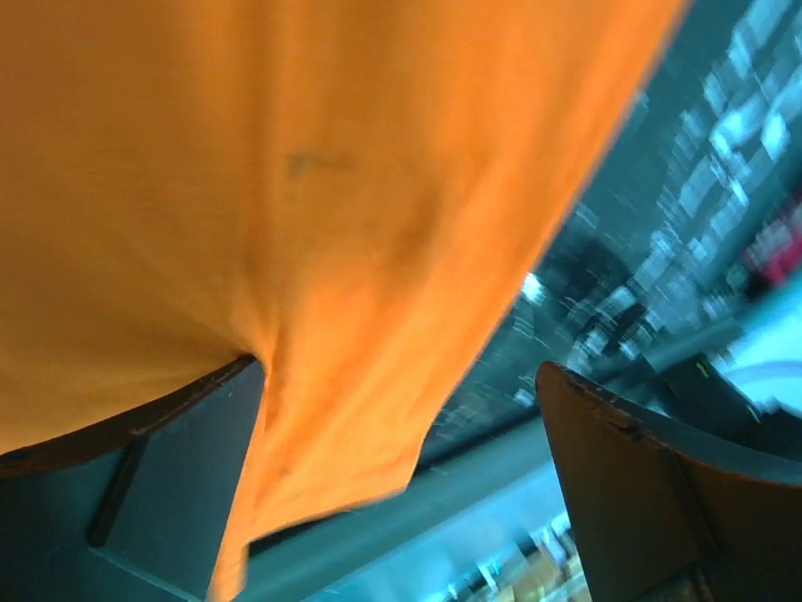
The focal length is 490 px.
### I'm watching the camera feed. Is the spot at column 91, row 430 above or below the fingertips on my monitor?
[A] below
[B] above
[A] below

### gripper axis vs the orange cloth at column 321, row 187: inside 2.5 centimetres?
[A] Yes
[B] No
[B] No

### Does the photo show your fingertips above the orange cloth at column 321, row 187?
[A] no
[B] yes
[A] no

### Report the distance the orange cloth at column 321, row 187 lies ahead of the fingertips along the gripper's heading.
1.9 centimetres

